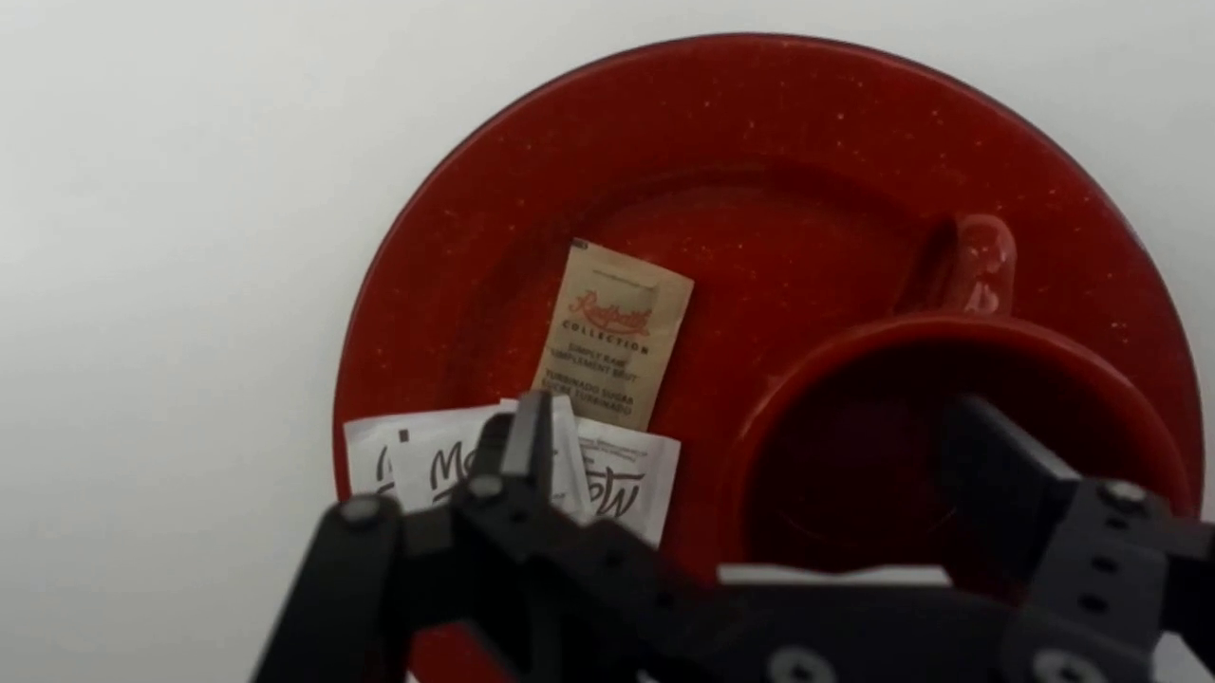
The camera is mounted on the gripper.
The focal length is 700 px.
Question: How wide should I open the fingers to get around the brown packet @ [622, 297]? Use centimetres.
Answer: 4.2 cm

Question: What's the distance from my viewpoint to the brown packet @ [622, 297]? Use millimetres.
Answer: 233 mm

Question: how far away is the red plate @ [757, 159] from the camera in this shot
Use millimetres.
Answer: 214 mm

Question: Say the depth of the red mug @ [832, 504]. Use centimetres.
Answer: 22.7 cm

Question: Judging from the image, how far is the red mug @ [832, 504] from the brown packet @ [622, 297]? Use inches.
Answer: 3.8 in

